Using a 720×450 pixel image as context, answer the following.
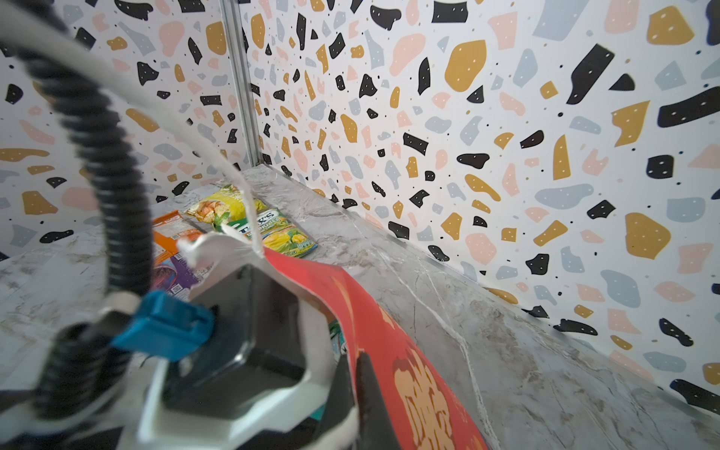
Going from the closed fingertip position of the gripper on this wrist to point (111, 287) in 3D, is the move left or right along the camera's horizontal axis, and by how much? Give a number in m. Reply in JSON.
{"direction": "left", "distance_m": 0.068}

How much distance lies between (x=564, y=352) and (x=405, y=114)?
447mm

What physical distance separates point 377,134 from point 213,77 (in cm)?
46.8

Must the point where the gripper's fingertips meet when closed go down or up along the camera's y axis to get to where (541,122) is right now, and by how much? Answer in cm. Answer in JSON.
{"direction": "up", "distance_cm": 18.1}

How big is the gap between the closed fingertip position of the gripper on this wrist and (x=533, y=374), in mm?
404

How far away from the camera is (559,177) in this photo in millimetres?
360

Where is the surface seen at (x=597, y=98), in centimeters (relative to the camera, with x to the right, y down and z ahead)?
(29.4, -14.0, 30.4)

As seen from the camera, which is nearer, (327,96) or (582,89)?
(582,89)

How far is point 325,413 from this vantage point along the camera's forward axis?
0.07 metres

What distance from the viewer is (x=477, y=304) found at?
1.473 ft

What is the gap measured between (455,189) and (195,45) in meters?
0.67

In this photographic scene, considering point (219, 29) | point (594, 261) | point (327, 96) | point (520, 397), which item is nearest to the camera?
point (520, 397)

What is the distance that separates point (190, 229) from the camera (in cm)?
49.2

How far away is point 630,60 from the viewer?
27.6cm

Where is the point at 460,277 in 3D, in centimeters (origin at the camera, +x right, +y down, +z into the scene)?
(20.9, 9.9, 49.5)

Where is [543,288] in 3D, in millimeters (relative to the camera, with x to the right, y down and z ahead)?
(329, 105, 437)

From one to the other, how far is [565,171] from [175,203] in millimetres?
775

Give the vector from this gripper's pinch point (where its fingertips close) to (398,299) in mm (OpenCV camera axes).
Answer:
(77, 74, 349)

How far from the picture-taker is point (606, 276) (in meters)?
0.37

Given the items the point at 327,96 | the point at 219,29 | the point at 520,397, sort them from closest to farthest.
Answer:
the point at 520,397
the point at 327,96
the point at 219,29

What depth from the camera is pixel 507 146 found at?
38.4 centimetres

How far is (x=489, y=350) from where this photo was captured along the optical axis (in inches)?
15.25

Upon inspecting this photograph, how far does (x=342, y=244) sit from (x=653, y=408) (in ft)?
1.68

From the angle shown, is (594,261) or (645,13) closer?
(645,13)

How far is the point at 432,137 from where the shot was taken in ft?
1.48

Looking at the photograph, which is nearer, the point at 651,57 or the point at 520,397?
the point at 651,57

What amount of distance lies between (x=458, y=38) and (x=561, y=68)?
139mm
